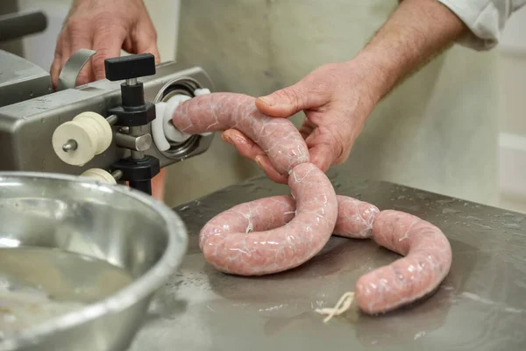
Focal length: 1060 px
what depth is the machine lever at (134, 118) at
Don't use digits.
=> one hundred one centimetres
Estimate the physical length of the machine lever at (134, 118) from the picture. Don't use digits.
=> thirteen centimetres
